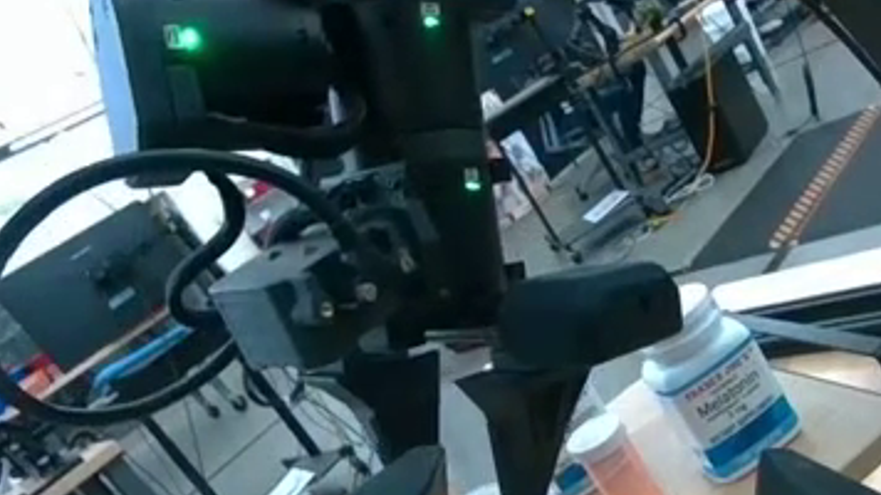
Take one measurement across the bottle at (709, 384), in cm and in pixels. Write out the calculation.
Actual size ≈ 4.8 cm
Edge pixels: (669, 411), (758, 352)
Size in the image = √((758 − 669)² + (411 − 352)²) = 107 px
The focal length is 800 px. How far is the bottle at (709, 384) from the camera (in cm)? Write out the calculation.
Distance = focal length × actual size / size in the image = 800 × 4.8 / 107 = 35.9 cm
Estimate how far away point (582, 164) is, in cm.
488.0
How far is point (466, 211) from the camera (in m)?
0.292
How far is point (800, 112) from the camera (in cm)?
428.7
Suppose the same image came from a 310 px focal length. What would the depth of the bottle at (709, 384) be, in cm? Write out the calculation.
Distance = focal length × actual size / size in the image = 310 × 4.8 / 107 = 13.9 cm
